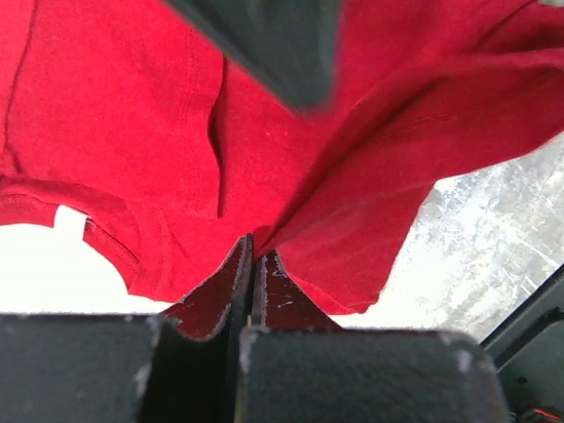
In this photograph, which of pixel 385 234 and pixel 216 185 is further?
pixel 216 185

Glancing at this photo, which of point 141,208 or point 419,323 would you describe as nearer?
point 419,323

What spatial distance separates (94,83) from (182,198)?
0.098m

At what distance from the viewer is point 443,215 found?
243 mm

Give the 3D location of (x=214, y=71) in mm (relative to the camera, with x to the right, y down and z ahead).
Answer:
(-41, -86, 242)

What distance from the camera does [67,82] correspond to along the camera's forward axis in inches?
10.71

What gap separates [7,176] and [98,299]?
123 millimetres

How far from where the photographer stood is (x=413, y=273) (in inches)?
10.26

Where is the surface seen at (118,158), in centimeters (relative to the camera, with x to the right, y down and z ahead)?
(-11.6, -3.8, 28.1)

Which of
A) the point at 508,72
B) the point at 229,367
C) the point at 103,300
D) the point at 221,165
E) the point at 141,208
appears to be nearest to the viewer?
the point at 229,367

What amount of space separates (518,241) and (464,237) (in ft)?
0.096

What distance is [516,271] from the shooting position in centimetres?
24.3

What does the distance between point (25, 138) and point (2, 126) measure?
2.0 cm

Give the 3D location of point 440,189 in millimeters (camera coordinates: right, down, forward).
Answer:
(93, -13, 238)

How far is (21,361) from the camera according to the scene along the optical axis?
32 mm

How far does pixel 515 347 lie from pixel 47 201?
350mm

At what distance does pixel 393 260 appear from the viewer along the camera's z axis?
0.261 metres

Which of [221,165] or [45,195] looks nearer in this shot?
[221,165]

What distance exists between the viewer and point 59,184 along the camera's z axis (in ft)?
0.995

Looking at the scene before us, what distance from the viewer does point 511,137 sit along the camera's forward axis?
0.659 feet

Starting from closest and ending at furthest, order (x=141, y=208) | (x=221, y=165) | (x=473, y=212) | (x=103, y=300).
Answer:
(x=473, y=212) < (x=221, y=165) < (x=141, y=208) < (x=103, y=300)

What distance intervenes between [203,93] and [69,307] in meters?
0.236

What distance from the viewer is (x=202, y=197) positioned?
27.4 centimetres
